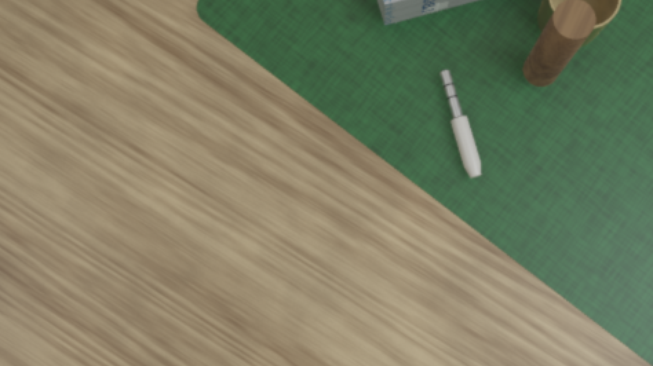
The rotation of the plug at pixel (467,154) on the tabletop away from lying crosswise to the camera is 75°.
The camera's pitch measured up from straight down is 11°.
